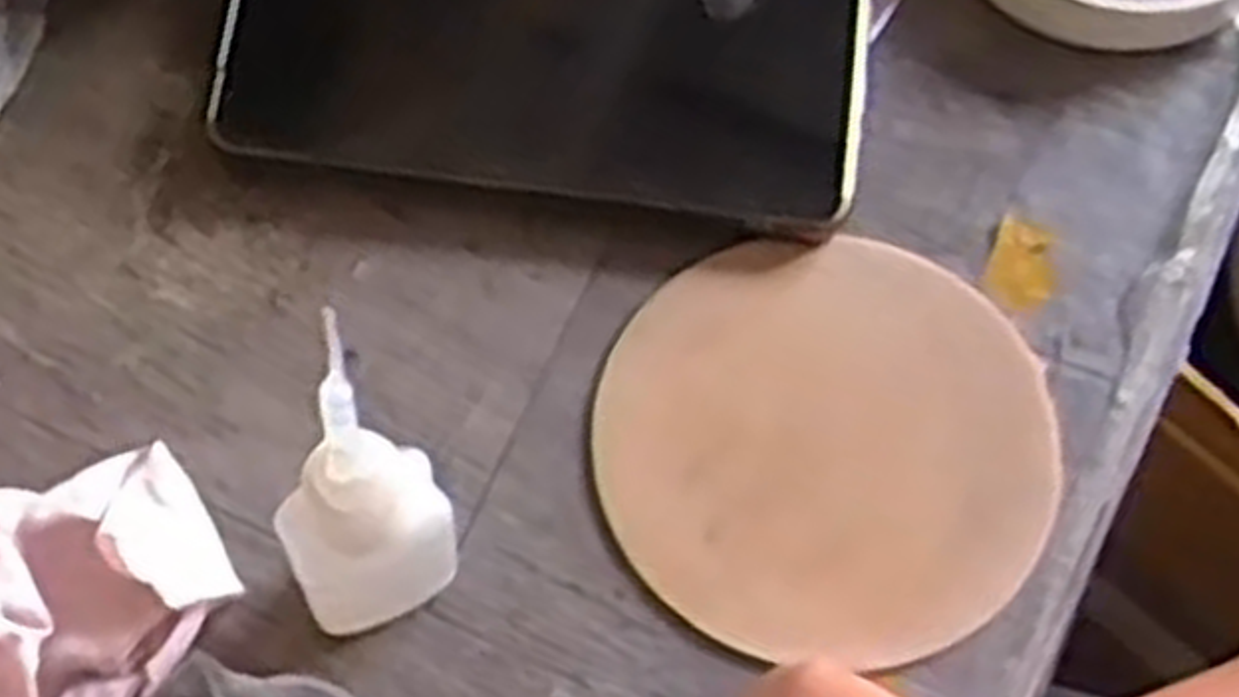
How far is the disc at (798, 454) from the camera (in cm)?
36.8
